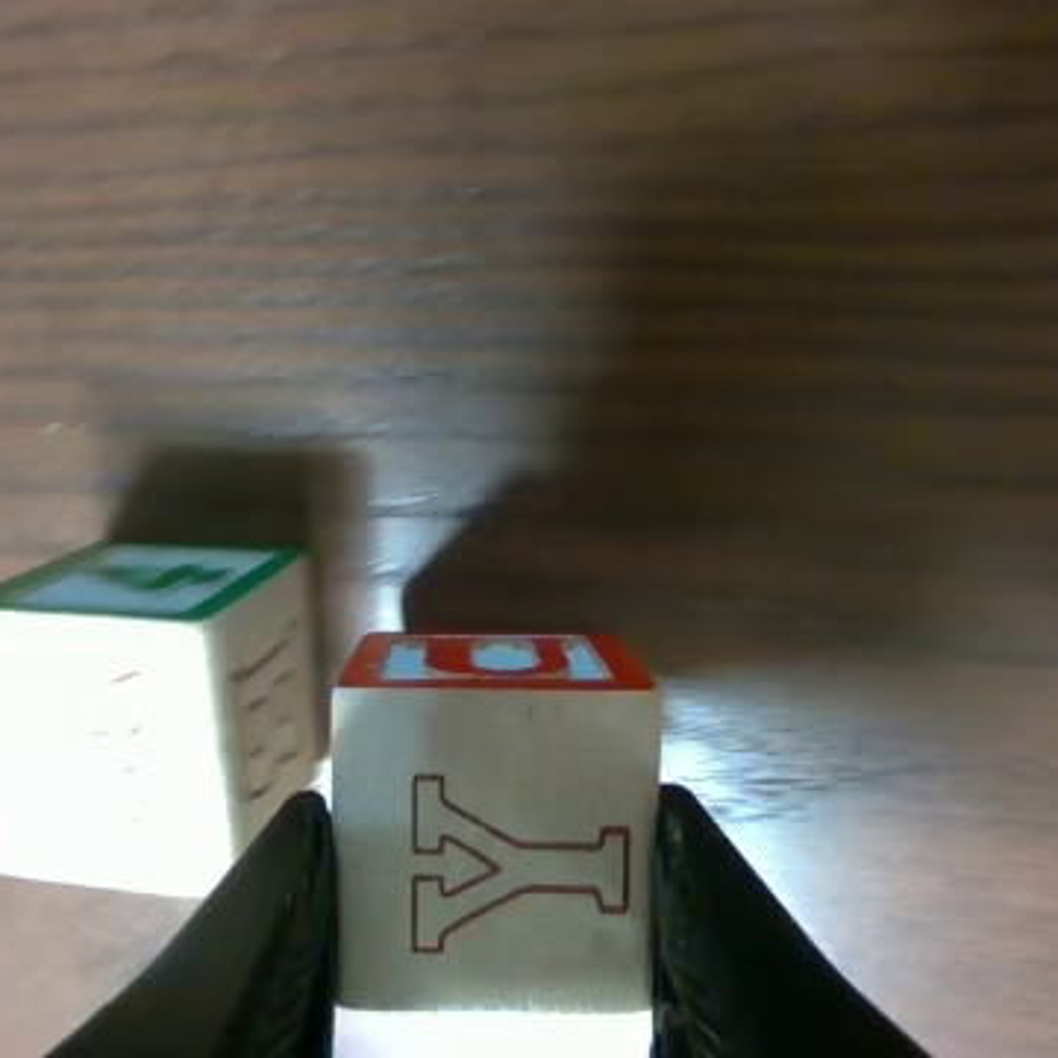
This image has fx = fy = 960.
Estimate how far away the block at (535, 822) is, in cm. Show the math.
Actual size: about 2.8 cm
Edges: (336, 822), (653, 822)
Size in the image = 653 - 336 = 317 px
Depth = focal length * actual size / size in the image = 960 * 2.8 / 317 = 8.5 cm
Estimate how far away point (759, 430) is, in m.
0.106
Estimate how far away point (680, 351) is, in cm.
10.6
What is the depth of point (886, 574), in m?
0.107
